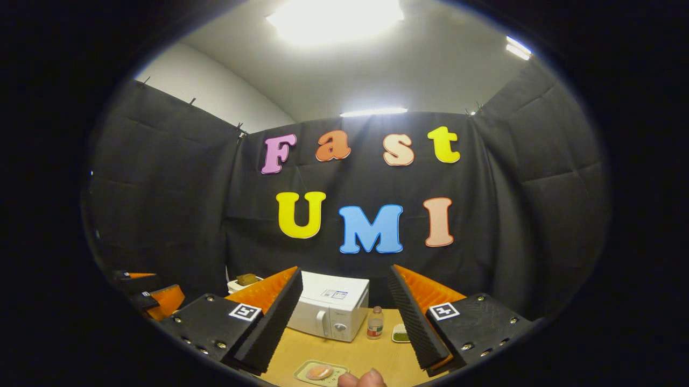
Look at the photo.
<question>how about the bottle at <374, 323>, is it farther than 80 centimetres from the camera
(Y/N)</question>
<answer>N</answer>
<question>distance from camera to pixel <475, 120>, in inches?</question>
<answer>33.1 inches</answer>
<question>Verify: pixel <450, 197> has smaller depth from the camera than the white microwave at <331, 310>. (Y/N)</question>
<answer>N</answer>
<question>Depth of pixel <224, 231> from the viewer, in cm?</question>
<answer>102.2 centimetres</answer>
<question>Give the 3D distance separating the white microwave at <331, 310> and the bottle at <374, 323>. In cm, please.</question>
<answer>16.6 centimetres</answer>
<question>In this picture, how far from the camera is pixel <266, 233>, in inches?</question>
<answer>38.4 inches</answer>
